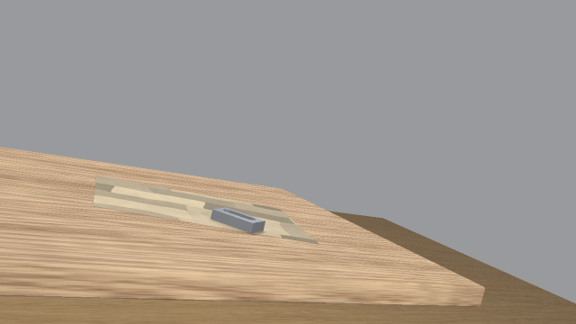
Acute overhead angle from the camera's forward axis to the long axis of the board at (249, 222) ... 66°
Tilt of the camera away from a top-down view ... 84°
